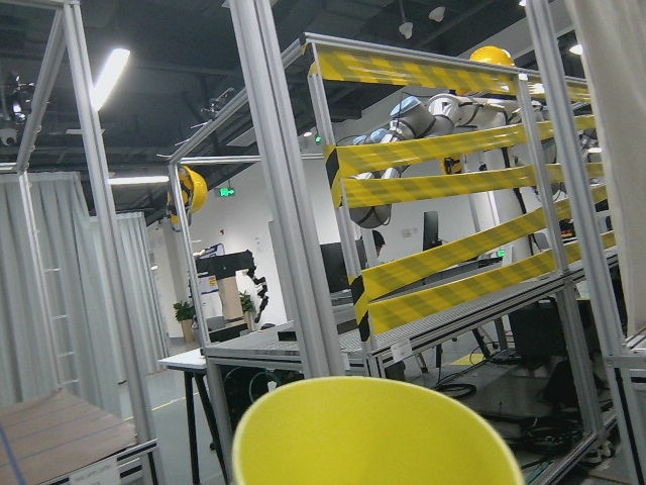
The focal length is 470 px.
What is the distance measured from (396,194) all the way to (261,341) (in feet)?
3.07

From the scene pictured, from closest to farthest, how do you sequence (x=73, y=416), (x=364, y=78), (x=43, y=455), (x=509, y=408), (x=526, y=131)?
1. (x=43, y=455)
2. (x=73, y=416)
3. (x=364, y=78)
4. (x=526, y=131)
5. (x=509, y=408)

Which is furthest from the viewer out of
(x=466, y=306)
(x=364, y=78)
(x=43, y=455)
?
(x=466, y=306)

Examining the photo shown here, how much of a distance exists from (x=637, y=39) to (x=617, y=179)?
29.5 centimetres

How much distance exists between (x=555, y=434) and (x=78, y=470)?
1.93 meters

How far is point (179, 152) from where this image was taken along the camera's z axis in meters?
2.17

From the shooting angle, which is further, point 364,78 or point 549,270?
point 549,270

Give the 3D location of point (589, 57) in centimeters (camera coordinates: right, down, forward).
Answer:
(54.9, -38.5, 95.9)

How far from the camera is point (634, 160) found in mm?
910

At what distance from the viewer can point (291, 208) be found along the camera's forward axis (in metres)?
0.45

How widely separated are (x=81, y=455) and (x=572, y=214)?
3.446 feet

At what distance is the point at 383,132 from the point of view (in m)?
1.91

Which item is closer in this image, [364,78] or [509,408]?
[364,78]

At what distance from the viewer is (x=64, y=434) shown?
1.12 metres

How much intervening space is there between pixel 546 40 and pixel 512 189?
1.37m

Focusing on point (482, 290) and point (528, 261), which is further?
point (528, 261)

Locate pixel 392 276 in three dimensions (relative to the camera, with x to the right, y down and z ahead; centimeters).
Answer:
(21.3, 9.8, 144.6)

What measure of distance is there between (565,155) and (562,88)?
11.9 centimetres

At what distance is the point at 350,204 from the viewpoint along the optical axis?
1.38m

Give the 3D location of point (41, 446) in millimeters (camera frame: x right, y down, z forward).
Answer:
(-642, 460, 1063)

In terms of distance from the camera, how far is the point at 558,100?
32.76 inches

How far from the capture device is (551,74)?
2.738ft

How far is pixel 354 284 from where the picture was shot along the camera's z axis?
132.7 centimetres
